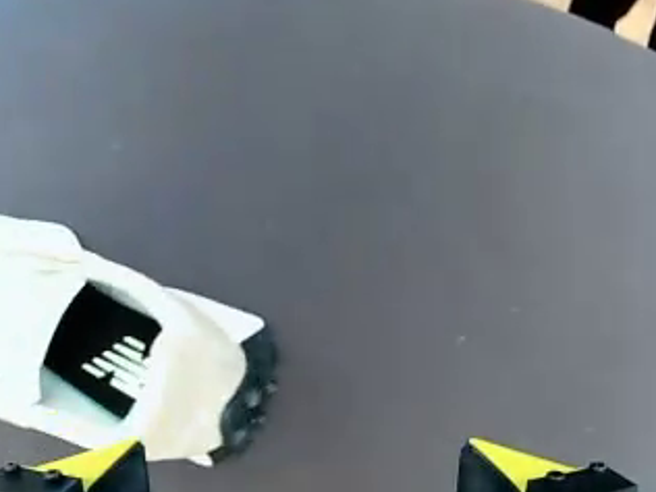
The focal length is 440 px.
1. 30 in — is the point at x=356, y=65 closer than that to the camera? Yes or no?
Yes.
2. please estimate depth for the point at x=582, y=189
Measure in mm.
Roughly 296 mm.
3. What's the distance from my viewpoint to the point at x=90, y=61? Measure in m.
Roughly 0.315 m.
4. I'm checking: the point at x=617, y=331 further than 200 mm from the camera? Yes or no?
Yes.
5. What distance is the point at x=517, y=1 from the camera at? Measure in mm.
Roughly 350 mm.
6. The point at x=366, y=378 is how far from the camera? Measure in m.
Roughly 0.254 m.
